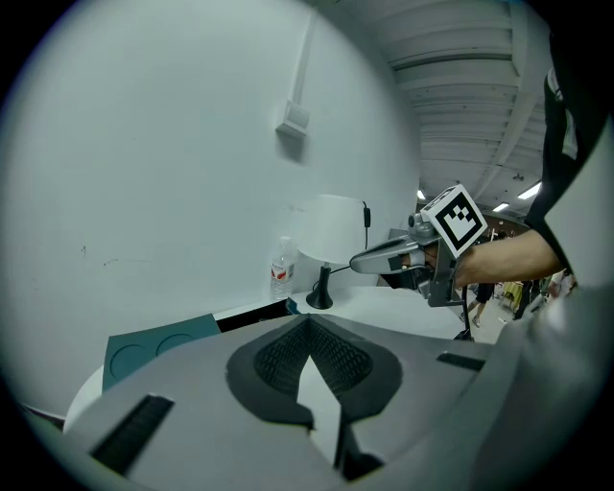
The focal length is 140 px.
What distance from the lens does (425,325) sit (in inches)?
15.10

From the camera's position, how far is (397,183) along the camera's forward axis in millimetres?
993

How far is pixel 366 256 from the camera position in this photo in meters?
0.193

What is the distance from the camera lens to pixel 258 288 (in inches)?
17.21

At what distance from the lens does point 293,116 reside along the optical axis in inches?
12.46

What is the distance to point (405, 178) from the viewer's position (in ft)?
3.644

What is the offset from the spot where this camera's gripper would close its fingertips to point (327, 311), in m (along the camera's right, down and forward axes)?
(0.063, 0.168, 0.350)

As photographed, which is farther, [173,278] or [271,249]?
[271,249]

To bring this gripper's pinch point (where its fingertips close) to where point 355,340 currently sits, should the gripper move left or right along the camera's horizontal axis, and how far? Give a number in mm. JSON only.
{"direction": "right", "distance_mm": 19}

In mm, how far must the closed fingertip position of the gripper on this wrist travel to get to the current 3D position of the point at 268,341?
50

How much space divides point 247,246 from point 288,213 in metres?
0.159

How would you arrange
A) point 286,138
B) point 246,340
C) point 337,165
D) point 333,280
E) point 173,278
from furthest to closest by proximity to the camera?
1. point 333,280
2. point 337,165
3. point 286,138
4. point 173,278
5. point 246,340

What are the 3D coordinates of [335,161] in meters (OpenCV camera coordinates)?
(0.112, -0.328, 0.511)

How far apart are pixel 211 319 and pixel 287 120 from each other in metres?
0.520

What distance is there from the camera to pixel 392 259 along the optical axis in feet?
0.560

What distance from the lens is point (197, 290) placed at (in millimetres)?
316

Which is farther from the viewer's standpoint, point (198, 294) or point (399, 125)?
point (399, 125)

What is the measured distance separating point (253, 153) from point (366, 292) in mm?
668

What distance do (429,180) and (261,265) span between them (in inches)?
195.52

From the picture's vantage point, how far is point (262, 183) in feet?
1.198

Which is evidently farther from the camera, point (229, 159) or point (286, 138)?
point (286, 138)

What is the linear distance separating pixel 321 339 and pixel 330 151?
1.905 feet

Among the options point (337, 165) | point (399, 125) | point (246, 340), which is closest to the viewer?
point (246, 340)

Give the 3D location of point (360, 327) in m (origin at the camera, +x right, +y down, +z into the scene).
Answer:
(0.035, 0.053, 0.083)

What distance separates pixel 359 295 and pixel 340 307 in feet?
0.441

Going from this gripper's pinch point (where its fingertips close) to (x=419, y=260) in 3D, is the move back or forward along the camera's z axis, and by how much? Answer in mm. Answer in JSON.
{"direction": "forward", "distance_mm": 47}

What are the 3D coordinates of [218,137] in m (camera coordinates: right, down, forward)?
(-0.205, -0.253, 0.260)
